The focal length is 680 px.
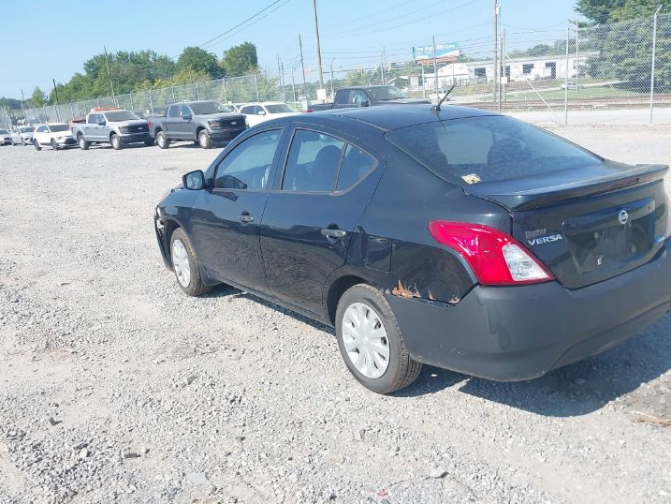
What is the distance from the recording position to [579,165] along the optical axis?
13.9 feet

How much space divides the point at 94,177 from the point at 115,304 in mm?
13610

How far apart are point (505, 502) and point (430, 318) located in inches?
39.6

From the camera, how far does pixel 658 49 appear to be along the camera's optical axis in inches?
818

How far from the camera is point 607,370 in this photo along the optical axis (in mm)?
4214

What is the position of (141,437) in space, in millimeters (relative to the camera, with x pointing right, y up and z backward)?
(-1119, -1074, -3928)

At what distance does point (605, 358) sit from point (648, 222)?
3.25 ft

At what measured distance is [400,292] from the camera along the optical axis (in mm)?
3794

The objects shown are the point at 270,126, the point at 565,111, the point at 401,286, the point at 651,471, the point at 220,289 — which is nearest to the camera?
the point at 651,471

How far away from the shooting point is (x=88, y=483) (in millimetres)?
3494

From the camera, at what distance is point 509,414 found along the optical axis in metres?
3.84

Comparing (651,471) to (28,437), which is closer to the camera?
(651,471)

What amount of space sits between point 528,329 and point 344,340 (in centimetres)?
132

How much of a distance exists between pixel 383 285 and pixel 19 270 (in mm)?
6032

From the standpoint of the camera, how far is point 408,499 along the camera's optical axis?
316 cm

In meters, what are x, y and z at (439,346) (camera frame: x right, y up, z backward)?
(0.56, -0.51, -3.64)

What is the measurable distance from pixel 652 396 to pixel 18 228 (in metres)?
10.5

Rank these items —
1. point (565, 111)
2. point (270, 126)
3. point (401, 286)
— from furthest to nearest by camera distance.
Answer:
1. point (565, 111)
2. point (270, 126)
3. point (401, 286)

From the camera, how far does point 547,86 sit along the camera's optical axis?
25.8 meters

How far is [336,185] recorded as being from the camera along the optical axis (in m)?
4.38

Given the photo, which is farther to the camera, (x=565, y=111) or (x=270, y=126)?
(x=565, y=111)

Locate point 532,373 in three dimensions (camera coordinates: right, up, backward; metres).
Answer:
(1.01, -0.62, -3.46)

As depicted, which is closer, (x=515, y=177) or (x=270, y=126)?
(x=515, y=177)
